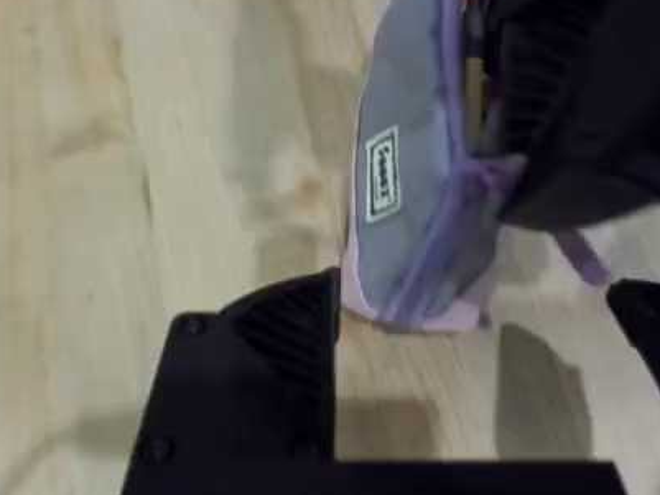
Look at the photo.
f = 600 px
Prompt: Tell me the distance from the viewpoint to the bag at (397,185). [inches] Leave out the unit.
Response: 10

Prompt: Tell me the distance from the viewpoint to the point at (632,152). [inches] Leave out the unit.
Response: 5

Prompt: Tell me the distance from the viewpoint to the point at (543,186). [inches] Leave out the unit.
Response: 6

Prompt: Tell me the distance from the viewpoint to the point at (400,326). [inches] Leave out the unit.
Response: 11

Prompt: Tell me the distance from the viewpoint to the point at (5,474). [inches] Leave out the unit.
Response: 11

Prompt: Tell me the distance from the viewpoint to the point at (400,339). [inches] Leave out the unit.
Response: 12

